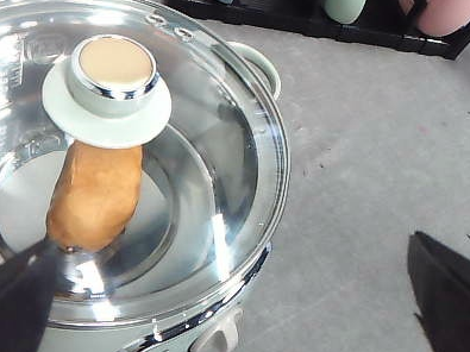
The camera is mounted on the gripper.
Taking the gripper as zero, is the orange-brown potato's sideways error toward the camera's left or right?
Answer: left
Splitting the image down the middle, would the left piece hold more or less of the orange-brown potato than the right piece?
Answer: more
